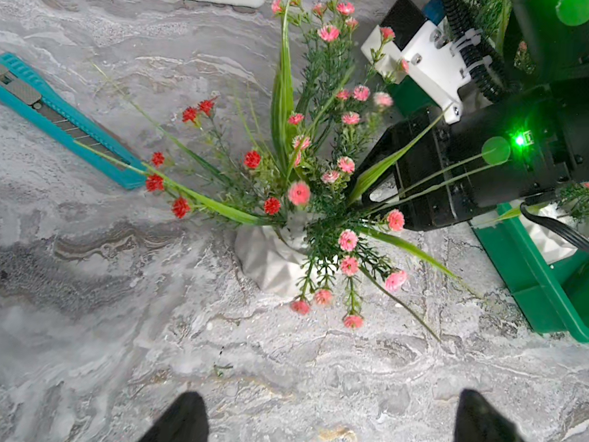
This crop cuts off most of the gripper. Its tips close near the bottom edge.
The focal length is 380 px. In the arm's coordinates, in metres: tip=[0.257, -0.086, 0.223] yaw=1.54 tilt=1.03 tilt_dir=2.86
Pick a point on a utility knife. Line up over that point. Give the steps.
Utility knife: pixel (57, 115)
Spot straight below the gripper: (217, 424)
Gap right in the image ≈ -0.156 m
Gap up in the image ≈ 0.203 m
Image right, in the arm's axes = (cos(yaw), sin(yaw)) = (cos(1.54), sin(1.54)) = (0.031, 1.000)
Image up, in the arm's axes = (-sin(yaw), cos(yaw)) = (-1.000, 0.031)
Move = gap right · image right + gap up · image up = -0.156 · (0.031, 1.000) + 0.203 · (-1.000, 0.031) = (-0.208, -0.150) m
Target = tip + move = (0.257, -0.086) + (-0.208, -0.150) = (0.049, -0.236) m
Distance to move = √((-0.208)² + (-0.150)²) = 0.256 m
Lined up already (within 0.02 m)? 0.256 ≥ 0.02, so no
